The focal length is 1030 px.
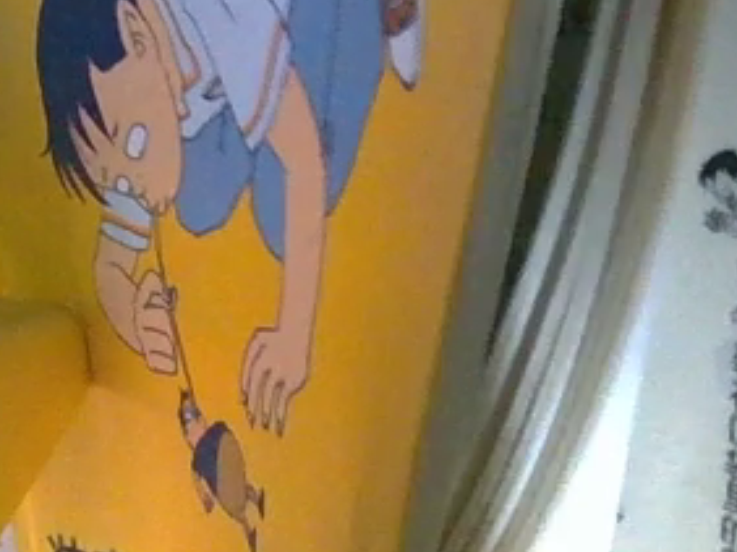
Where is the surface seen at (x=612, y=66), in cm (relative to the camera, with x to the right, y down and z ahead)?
(2.3, -1.9, 9.4)

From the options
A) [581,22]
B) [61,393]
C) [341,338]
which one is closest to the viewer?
[581,22]

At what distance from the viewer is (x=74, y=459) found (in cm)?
16.4

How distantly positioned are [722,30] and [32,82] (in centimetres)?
9.9

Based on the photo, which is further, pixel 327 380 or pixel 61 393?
pixel 61 393

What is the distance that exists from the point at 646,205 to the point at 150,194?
6.7 cm

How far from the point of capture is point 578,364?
105 millimetres

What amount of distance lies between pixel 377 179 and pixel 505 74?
0.066 ft

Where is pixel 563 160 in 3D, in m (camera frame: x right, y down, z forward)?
(0.018, -0.011, 0.097)

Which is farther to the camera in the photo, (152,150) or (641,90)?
(152,150)

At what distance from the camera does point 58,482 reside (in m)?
0.169

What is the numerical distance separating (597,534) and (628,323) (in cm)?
2.9

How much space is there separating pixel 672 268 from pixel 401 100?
33 millimetres

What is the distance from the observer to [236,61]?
11.9 cm

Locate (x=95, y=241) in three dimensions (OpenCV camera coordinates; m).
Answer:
(-0.039, -0.005, 0.148)

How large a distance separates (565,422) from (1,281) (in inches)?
4.16

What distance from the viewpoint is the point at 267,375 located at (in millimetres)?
127

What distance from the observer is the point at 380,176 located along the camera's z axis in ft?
0.351

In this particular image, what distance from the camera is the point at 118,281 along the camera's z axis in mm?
146

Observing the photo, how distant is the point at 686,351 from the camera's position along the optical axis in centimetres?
10.7

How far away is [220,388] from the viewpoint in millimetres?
134

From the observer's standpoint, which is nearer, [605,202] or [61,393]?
[605,202]

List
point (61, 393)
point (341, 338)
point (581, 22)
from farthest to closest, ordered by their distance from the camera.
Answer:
point (61, 393) → point (341, 338) → point (581, 22)
